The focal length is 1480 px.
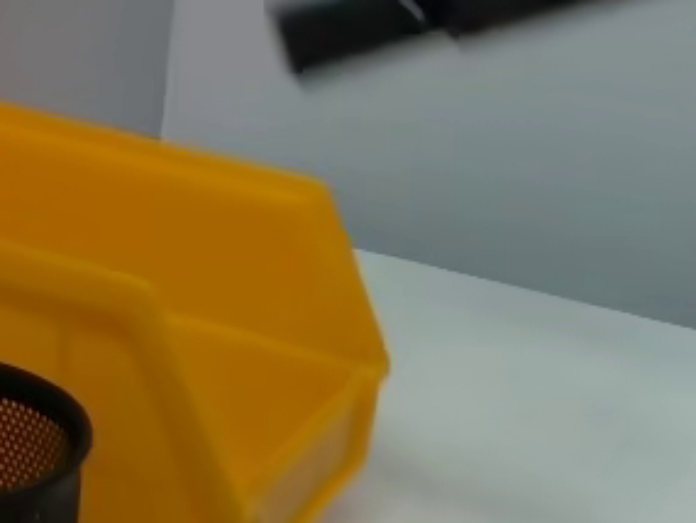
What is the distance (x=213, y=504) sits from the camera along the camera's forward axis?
41.5 cm

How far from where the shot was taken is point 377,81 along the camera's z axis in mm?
904

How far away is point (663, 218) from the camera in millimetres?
916

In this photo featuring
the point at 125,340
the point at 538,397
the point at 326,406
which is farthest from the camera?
the point at 538,397

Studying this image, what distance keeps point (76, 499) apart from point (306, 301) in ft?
0.666

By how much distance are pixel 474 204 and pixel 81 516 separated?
20.59 inches

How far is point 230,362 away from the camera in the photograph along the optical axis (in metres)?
0.539

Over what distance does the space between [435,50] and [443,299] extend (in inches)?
6.60

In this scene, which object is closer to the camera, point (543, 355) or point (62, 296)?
point (62, 296)

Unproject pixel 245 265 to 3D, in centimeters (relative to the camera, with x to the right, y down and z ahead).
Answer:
(-3.7, 0.1, 53.4)

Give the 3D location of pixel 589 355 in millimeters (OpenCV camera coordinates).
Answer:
(125, 48, 760)

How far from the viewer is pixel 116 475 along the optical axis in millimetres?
424

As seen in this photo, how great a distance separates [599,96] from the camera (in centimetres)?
89.4

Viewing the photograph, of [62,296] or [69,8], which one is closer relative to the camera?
[62,296]

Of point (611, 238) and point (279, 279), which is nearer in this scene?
point (279, 279)

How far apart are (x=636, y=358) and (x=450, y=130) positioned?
0.691 ft

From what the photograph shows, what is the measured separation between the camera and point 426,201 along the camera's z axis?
3.029ft

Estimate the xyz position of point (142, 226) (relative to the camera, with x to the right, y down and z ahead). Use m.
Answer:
(-0.074, -0.013, 0.543)

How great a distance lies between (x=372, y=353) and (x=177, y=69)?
1.393 ft

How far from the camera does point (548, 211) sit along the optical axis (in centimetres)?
91.8

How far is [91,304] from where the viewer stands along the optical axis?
1.331 ft

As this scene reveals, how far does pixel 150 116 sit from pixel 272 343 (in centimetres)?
39.3

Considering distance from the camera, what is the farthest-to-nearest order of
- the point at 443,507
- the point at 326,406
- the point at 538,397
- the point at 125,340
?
the point at 538,397 → the point at 443,507 → the point at 326,406 → the point at 125,340
